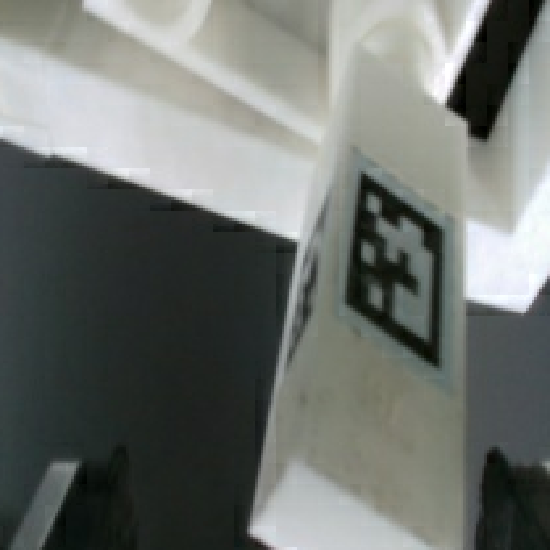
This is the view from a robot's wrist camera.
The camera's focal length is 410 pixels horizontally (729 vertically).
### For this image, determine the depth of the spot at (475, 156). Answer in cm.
15 centimetres

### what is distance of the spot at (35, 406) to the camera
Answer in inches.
9 inches

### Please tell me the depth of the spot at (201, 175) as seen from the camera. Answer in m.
0.13 metres

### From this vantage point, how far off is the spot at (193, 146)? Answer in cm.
13 centimetres

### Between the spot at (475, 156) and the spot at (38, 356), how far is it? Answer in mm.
214 millimetres

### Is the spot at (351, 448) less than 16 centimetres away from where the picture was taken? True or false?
true

